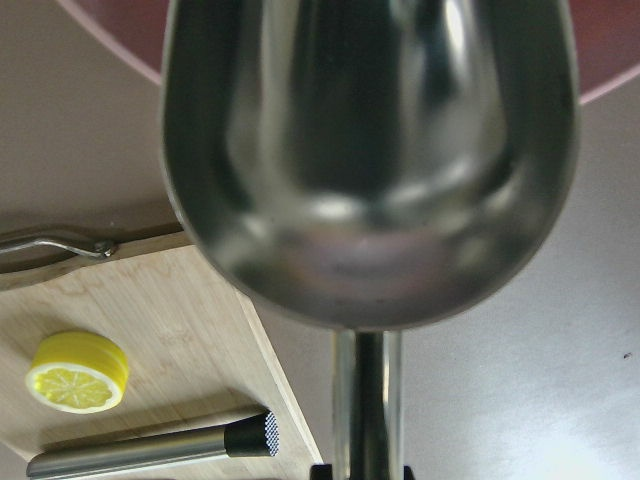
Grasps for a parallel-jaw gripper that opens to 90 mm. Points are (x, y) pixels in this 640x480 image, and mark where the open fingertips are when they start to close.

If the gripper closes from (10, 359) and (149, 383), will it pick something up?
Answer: Yes

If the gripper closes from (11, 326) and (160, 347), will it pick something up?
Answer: No

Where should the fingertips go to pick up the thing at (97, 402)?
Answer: [[18, 351], [144, 381]]

